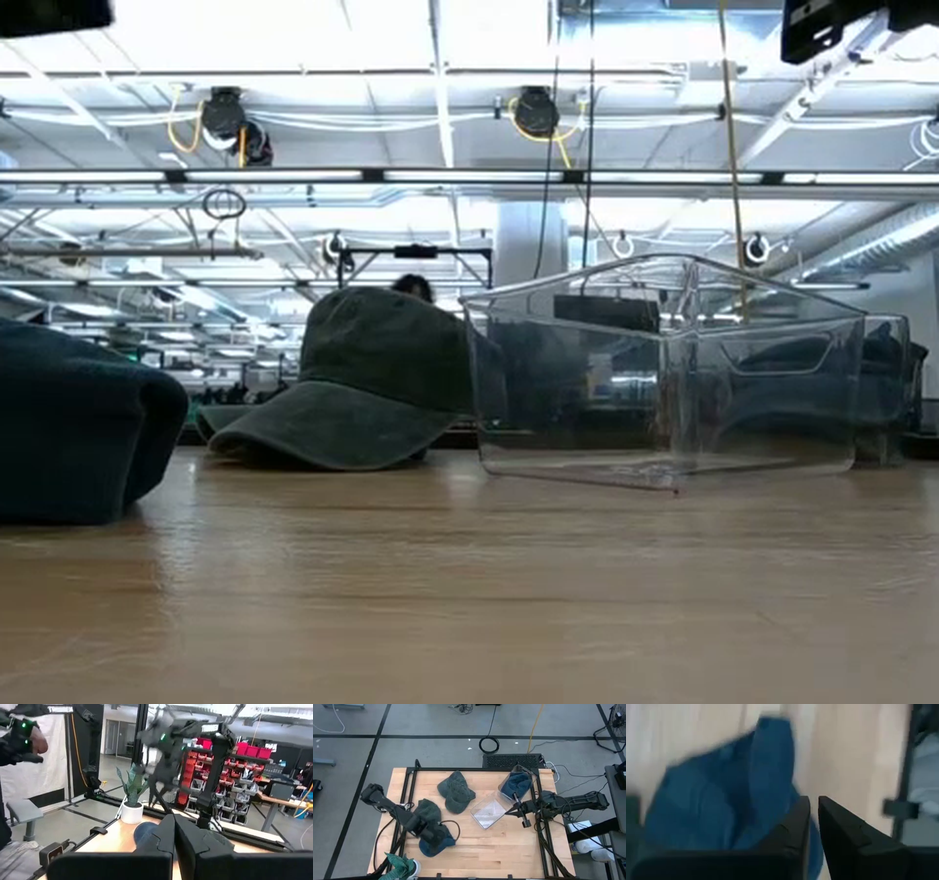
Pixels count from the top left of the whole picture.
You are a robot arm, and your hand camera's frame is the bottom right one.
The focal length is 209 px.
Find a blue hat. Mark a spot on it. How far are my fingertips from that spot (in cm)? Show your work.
Where the fingertips would meet: at (810, 803), depth: about 11.0 cm
Blue hat: at (728, 806), depth: about 24.0 cm
Forward = object depth - fingertip depth = 24.0 - 11.0 = 13.0 cm
Right of the fingertips: about -8.2 cm
Down from the fingertips: about 2.7 cm
Straight-line distance = sqrt(forward^2 + right^2 + down^2) = sqrt(13.0^2 + (-8.2)^2 + 2.7^2) = 15.6 cm
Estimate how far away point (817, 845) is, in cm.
26.7
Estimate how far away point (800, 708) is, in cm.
26.0
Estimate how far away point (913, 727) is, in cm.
29.0
